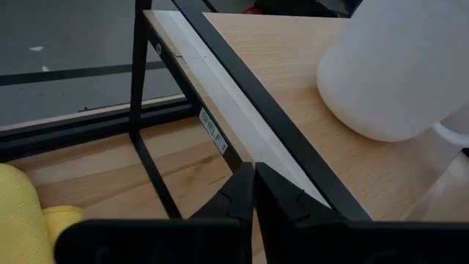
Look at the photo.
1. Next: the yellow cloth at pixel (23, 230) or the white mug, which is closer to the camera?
white mug
